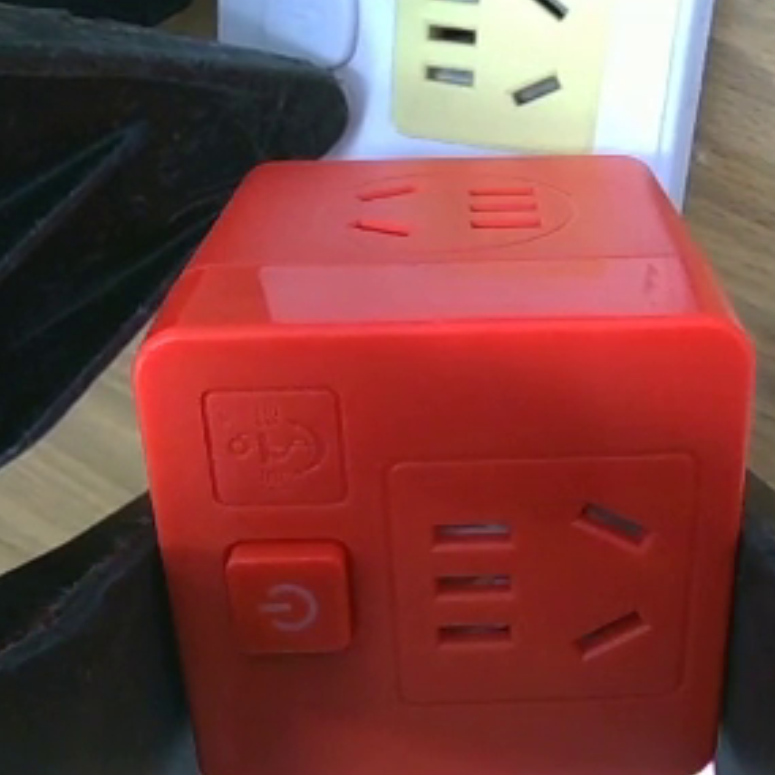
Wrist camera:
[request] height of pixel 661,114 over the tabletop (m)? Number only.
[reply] 0.030
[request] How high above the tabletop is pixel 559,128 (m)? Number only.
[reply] 0.030
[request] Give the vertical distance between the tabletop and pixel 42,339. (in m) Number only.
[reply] 0.076
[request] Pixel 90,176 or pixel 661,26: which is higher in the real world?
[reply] pixel 90,176
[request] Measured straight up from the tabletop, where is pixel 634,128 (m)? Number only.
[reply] 0.030
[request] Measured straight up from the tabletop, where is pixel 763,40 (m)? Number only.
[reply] 0.000
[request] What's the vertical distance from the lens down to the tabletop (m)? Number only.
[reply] 0.195
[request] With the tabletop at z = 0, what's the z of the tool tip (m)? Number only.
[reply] 0.069
